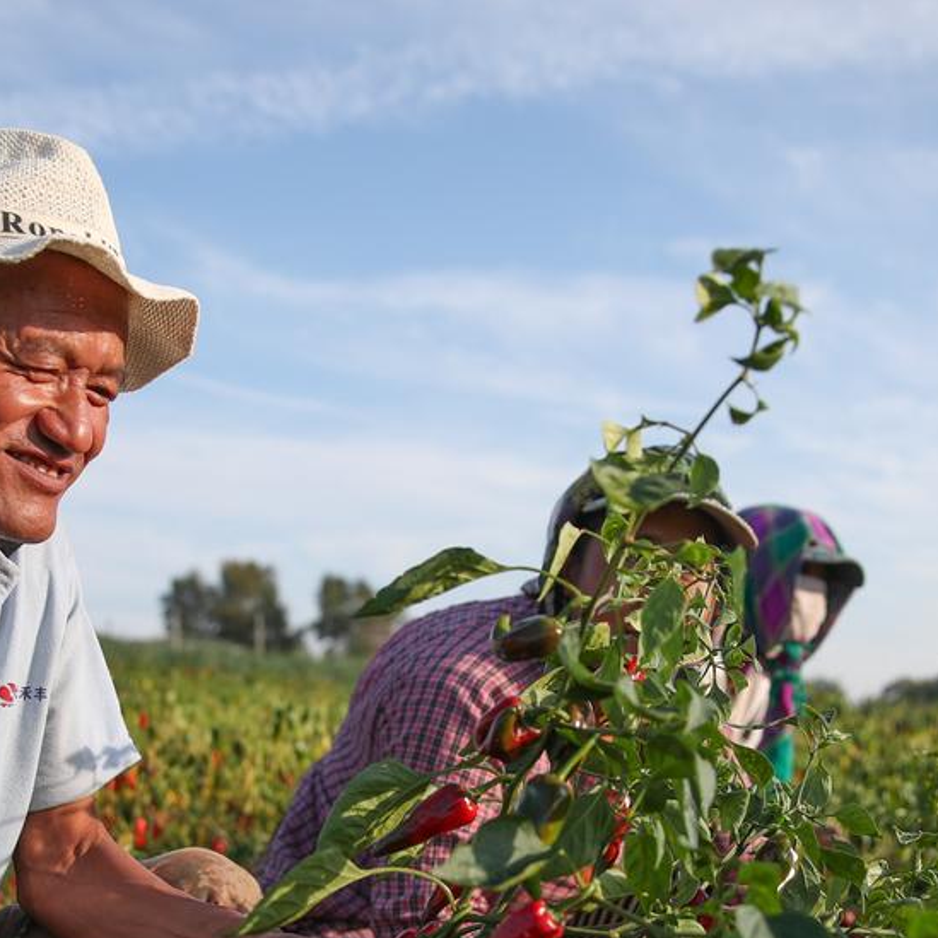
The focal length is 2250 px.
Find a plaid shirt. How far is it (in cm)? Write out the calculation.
Location: (416, 735)
Edge pixels: (313, 935), (480, 603)
Size in the image = √((480 − 313)² + (935 − 603)²) = 372 px
Physical size ≈ 29.1 cm
Depth = focal length × physical size ÷ size in the image = 2250 × 29.1 ÷ 372 = 176.0 cm
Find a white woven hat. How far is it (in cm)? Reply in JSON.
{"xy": [7, 228], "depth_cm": 146.0}
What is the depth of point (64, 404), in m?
1.484
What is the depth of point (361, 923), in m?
1.772
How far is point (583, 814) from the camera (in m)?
1.068
